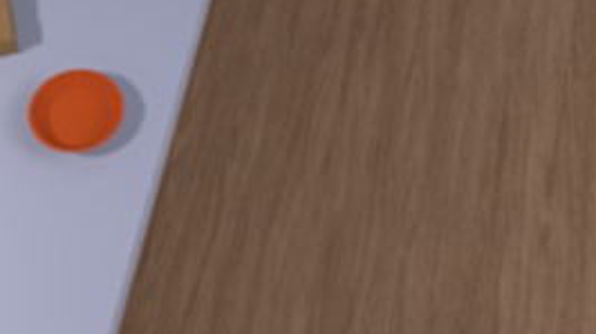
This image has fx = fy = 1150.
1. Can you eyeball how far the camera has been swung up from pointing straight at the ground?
26°
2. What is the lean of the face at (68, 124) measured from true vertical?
90°
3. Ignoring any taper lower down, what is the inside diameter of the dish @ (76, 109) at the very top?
3.2 inches
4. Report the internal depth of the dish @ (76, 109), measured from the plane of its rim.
0.6 inches
